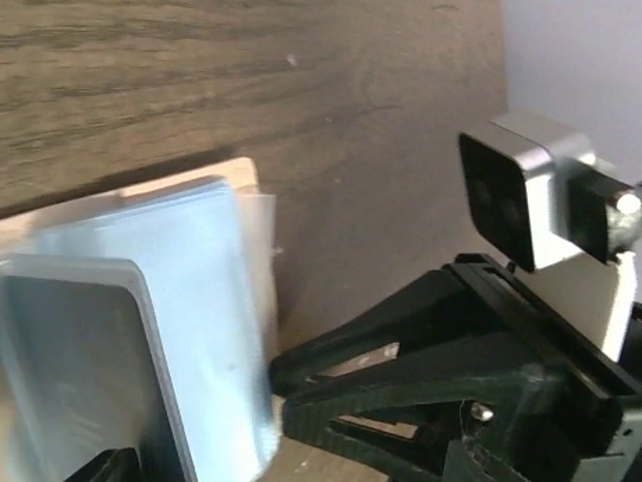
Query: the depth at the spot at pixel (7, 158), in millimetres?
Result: Around 119 millimetres
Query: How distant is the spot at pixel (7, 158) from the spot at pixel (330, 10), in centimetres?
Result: Around 17.9 centimetres
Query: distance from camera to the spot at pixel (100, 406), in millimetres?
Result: Around 95 millimetres
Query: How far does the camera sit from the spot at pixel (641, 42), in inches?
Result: Around 22.8 inches
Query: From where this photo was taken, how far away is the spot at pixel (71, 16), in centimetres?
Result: Around 13.5 centimetres
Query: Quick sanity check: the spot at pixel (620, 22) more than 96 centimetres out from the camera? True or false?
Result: False
